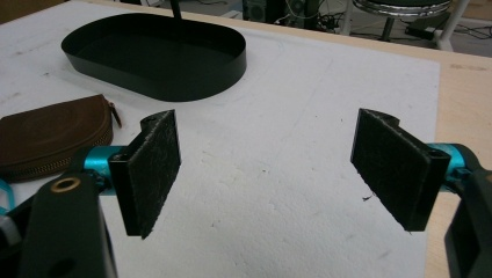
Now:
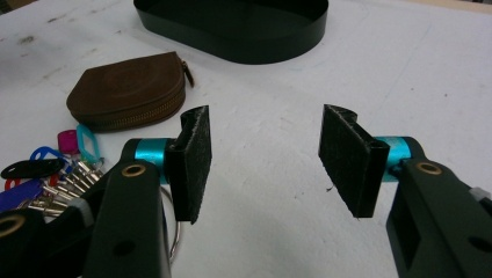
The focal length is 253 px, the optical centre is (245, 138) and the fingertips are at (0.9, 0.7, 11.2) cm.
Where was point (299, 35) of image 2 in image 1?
[223, 71]
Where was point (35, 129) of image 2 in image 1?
out of view
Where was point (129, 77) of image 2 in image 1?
[50, 122]
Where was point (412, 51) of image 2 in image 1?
[317, 83]
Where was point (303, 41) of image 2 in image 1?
[227, 77]
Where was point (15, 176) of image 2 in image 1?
out of view
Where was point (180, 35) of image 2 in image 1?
[110, 76]
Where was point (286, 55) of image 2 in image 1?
[210, 91]
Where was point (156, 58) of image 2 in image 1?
[81, 102]
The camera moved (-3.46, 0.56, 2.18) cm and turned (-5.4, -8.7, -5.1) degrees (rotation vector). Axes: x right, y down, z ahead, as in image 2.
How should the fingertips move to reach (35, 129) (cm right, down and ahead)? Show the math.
Same point in image 1: out of view, so can't triangulate
Estimated depth ≈ 25.3 cm
Right of the camera ≈ -21.3 cm
Down from the camera ≈ -1.0 cm
Offset = (right, down, depth) − fingertips = (-21.3, -1.0, 25.3) − (0.9, 0.7, 11.2) = (-22.2, -1.7, 14.1) cm
Is that point where the fingertips would close? no
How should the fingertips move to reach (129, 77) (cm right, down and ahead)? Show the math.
Same point in image 1: (50, 122)
Lens distortion: small
With the camera's turn undone = (50, 122) rotated by (5.4, 8.7, 5.1) degrees = (106, 86)
Shift in x = 106 − 129 = -23 px
Pixels from centre = 106 − 245 = -139 px
Depth = (focal length × move right − pixels from centre × move ahead) / shift = (253 × (-3.46) − (-139) × 2.18) / (-23) = (-875.38 − (-303.02)) / (-23) = -572.36 / (-23) = 24.9 cm
Right of the camera = (x − centre x) × depth / focal length = (129 − 245) × 24.9 / 253 = -11.4 cm
Down from the camera = (y − centre y) × depth / focal length = (77 − 138) × 24.9 / 253 = -6.0 cm
Offset = (right, down, depth) − fingertips = (-11.4, -6.0, 24.9) − (0.9, 0.7, 11.2) = (-12.3, -6.7, 13.7) cm
Is that point where the fingertips would close? no
